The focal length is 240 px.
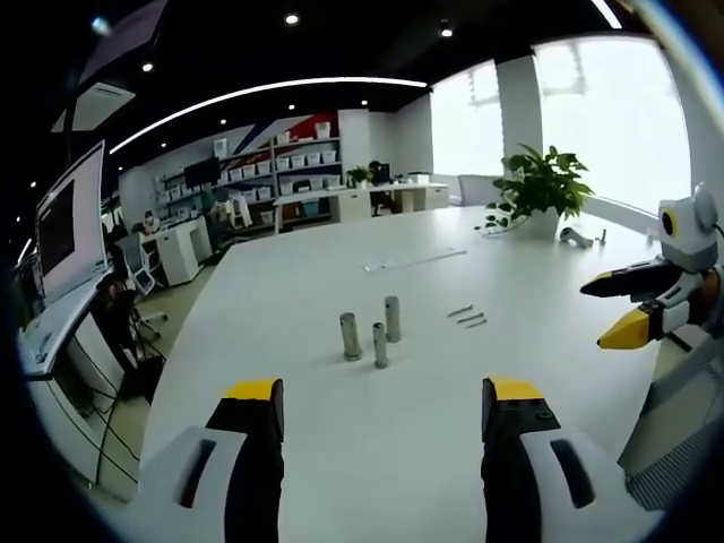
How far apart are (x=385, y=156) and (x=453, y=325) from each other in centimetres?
591.6

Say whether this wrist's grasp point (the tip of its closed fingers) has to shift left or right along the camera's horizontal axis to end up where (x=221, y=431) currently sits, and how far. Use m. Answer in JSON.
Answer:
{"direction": "left", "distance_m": 0.053}

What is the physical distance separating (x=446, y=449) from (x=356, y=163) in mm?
5692

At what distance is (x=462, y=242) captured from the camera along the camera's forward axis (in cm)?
72.4

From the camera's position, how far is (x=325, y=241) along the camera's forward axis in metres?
0.828

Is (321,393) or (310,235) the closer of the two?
(321,393)

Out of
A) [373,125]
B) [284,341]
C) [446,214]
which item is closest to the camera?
[284,341]

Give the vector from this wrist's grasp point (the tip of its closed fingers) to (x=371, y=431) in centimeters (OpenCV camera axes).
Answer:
(-0.9, 9.6, 8.8)

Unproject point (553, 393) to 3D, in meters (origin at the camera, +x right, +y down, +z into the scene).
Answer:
(0.211, 0.138, 0.203)

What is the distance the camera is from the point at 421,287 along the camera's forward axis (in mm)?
474

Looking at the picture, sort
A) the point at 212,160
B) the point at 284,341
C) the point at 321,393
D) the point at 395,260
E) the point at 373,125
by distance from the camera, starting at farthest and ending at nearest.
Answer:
the point at 373,125, the point at 212,160, the point at 395,260, the point at 284,341, the point at 321,393

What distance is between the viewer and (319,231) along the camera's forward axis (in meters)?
0.989

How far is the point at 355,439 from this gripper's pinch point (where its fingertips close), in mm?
130

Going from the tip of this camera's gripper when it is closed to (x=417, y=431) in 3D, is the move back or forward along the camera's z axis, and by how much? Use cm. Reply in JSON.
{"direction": "forward", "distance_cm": 8.3}

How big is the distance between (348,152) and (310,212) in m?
1.741

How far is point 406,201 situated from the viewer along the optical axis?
3.616 m

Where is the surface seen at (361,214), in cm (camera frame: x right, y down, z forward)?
(-19.4, -78.5, 292.6)

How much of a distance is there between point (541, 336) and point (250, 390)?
376mm

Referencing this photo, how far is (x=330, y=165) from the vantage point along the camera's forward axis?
15.800 feet

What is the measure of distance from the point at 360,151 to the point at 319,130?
42.69 inches

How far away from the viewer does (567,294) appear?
390mm

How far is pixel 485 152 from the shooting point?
2.926 meters

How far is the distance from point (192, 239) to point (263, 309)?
3566 millimetres

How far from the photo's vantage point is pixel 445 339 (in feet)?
1.069

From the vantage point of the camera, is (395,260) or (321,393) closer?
(321,393)

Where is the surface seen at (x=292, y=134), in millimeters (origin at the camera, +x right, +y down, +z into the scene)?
(-1949, -3298, 4567)
